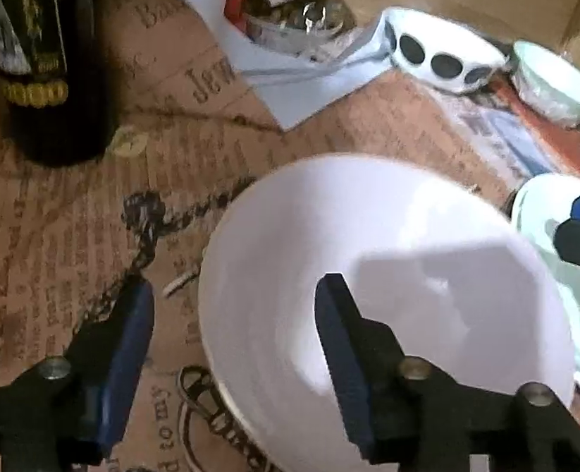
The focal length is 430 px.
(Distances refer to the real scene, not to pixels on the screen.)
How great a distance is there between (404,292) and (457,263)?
1.16 inches

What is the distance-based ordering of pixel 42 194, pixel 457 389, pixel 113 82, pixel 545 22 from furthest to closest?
1. pixel 545 22
2. pixel 113 82
3. pixel 42 194
4. pixel 457 389

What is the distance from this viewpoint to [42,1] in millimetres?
164

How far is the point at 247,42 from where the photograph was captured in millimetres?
335

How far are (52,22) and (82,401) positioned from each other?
0.19 m

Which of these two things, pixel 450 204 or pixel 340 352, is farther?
pixel 450 204

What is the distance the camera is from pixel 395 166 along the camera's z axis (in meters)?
0.20

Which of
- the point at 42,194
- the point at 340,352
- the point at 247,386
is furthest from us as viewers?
the point at 42,194

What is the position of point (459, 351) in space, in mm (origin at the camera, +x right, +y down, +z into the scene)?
(79, 55, 187)

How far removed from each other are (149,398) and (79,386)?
9.5 cm

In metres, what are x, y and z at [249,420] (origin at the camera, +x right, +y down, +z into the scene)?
(-0.010, 0.053, 0.115)

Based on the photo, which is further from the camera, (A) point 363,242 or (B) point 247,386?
(A) point 363,242

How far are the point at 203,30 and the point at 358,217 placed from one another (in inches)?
6.60

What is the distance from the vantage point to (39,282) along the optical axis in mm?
186

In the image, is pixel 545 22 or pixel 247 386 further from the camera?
pixel 545 22

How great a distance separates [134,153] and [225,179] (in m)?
0.06

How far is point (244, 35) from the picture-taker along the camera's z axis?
341 mm

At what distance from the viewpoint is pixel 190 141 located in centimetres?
27.2

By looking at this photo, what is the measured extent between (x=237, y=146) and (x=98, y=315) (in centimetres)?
15.0

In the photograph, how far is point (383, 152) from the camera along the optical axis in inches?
12.58

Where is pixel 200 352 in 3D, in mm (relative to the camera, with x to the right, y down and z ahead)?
(-37, 51, 180)

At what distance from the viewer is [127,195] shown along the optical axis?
9.05 inches

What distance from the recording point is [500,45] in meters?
0.52
